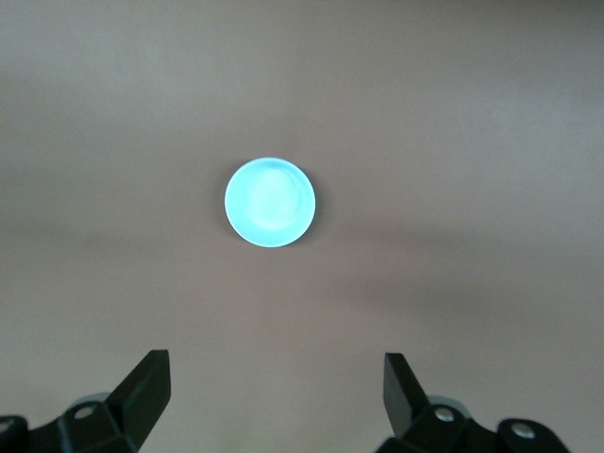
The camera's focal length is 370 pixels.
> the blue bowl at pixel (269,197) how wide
0.121m, roughly.
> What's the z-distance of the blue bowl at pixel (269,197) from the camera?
It's 0.520m away.
